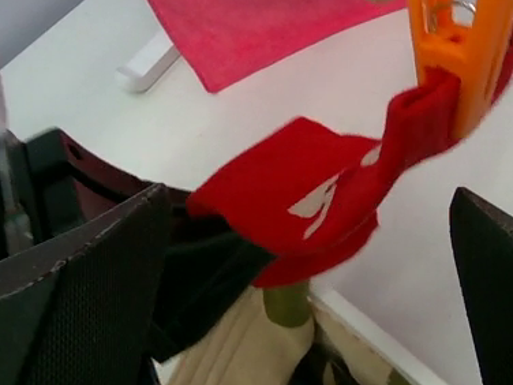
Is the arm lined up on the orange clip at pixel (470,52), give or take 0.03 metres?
No.
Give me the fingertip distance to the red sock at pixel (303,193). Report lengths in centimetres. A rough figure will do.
About 6 centimetres.
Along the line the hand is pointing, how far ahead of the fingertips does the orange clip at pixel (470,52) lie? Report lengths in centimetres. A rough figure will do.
About 1 centimetre.
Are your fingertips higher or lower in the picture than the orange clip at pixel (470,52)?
The fingertips are lower in the picture.
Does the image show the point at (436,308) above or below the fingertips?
The point at (436,308) appears below the fingertips in the image.
